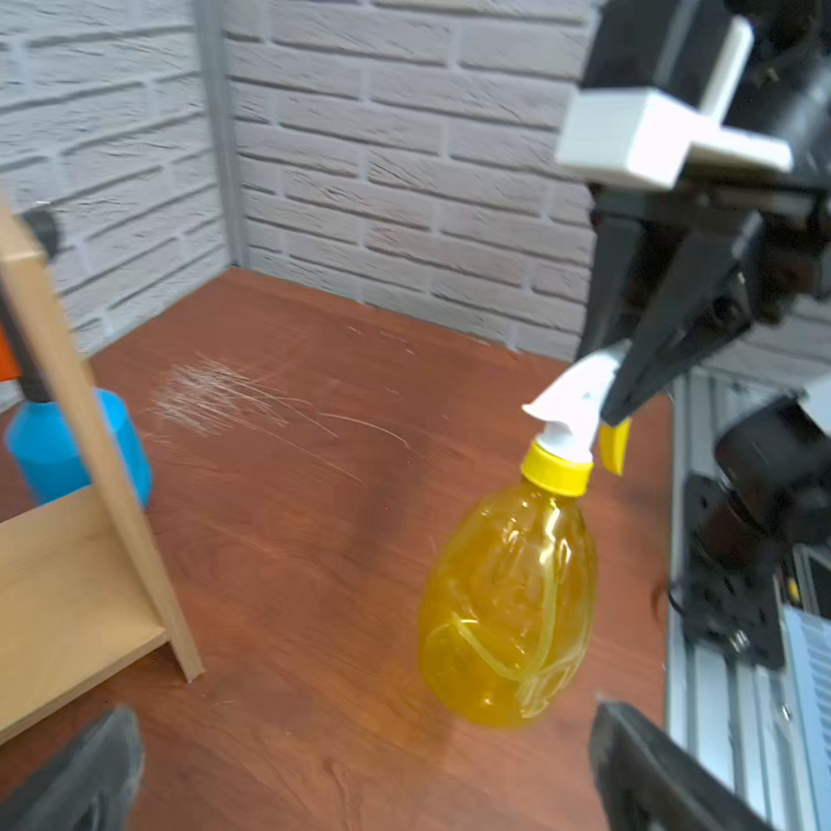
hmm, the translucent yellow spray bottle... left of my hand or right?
Right.
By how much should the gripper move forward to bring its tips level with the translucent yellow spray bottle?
5 inches.
